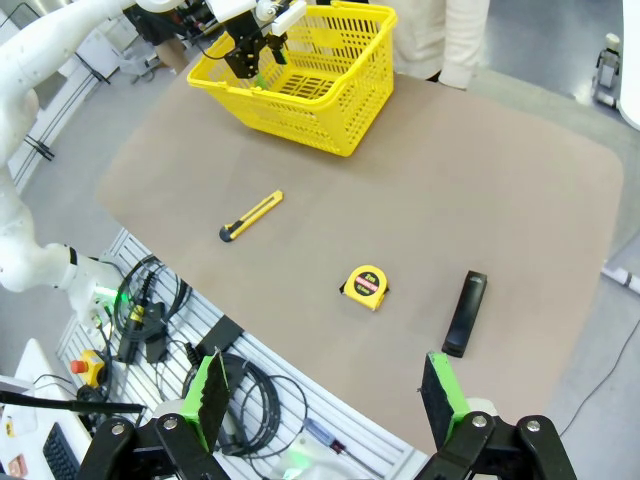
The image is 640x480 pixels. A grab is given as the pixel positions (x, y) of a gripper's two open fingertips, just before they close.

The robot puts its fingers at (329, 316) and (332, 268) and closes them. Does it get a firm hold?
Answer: No

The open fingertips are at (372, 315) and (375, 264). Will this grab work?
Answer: Yes

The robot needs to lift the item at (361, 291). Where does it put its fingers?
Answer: [[353, 307], [378, 265]]

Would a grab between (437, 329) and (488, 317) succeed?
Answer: Yes

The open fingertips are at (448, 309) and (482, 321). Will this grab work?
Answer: Yes

